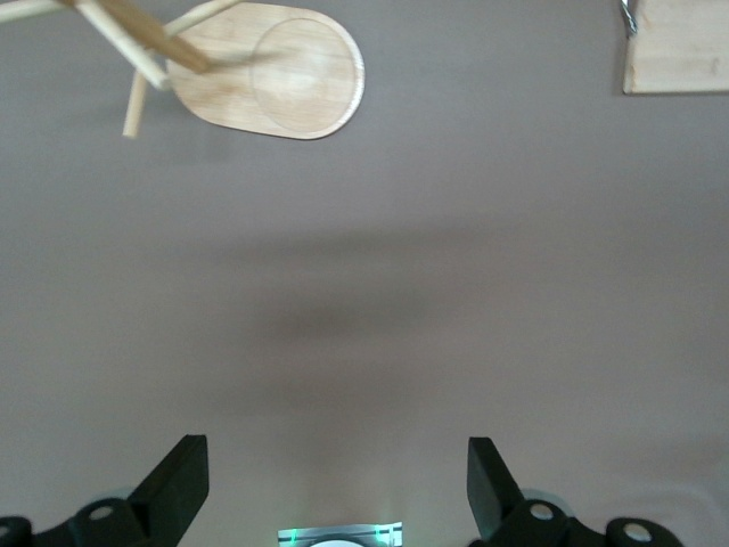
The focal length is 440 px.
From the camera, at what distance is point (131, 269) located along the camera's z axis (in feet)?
1.839

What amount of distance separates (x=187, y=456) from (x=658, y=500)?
2.733 feet

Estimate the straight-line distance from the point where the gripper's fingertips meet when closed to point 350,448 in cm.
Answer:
52.2

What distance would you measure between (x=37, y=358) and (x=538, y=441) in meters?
0.719

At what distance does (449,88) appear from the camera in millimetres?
517

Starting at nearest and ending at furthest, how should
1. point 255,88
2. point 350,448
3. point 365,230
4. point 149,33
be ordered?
point 149,33
point 255,88
point 365,230
point 350,448

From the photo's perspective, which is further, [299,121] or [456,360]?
[456,360]

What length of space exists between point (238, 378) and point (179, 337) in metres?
0.097

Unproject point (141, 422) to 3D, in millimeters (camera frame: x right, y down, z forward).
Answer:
(-322, 205, 623)

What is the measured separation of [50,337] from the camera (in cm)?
58.0

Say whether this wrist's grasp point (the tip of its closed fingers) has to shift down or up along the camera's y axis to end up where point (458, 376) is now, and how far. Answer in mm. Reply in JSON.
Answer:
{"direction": "down", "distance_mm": 77}

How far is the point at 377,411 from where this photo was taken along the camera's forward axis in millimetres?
636

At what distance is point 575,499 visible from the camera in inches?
27.42

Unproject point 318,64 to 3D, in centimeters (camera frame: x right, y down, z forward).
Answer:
(-5.6, -24.2, 49.7)

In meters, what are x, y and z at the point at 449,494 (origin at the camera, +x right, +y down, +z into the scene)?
(0.126, 0.335, 0.682)

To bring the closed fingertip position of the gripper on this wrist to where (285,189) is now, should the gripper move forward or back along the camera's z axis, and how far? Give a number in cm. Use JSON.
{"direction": "forward", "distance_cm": 37.8}

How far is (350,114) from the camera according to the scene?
0.512m

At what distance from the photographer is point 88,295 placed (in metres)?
0.567

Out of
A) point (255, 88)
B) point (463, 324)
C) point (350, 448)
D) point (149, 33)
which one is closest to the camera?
point (149, 33)

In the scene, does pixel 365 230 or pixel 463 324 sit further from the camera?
pixel 463 324

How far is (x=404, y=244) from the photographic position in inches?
22.36

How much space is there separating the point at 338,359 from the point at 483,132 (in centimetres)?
34.8

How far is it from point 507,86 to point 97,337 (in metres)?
0.612

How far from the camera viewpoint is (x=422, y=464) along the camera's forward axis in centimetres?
66.5

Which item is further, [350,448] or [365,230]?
[350,448]

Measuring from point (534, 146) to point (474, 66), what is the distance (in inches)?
4.75

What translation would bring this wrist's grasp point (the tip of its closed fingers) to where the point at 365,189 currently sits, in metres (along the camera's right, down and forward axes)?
(0.007, -0.172, 0.382)
